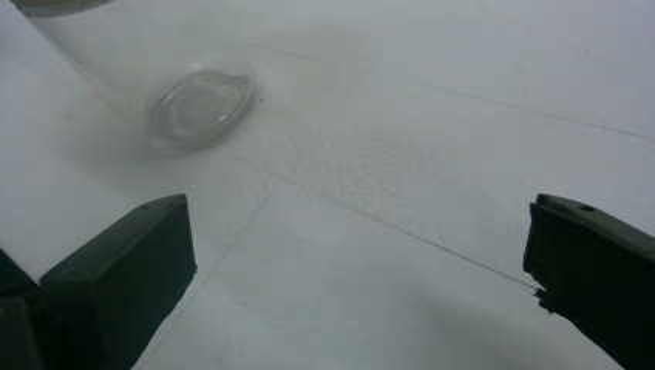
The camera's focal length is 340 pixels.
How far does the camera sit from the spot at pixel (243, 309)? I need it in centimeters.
14.4
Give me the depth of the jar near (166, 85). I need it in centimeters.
23.4
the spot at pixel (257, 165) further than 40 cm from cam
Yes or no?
No.
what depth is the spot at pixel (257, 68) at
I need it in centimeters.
23.9
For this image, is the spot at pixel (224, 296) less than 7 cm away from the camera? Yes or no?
No.
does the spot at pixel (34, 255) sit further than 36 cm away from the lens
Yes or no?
No.
